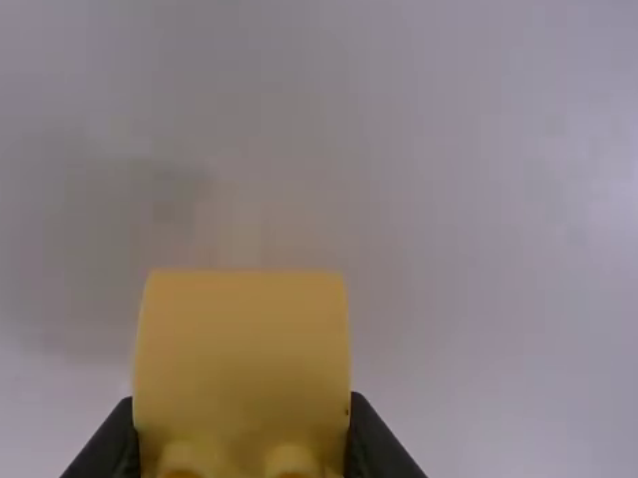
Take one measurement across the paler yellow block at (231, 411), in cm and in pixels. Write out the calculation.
Real span: about 3.2 cm
Endpoints: (134, 411), (349, 411)
Span in the image = 349 - 134 = 215 px
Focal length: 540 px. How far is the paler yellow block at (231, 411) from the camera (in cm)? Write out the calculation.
Depth = focal length * real span / span in the image = 540 * 3.2 / 215 = 8.0 cm
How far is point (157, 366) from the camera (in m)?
0.077
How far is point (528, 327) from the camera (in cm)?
11.8
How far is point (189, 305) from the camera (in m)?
0.082
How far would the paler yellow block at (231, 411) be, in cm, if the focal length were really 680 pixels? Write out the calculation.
Depth = focal length * real span / span in the image = 680 * 3.2 / 215 = 10.1 cm
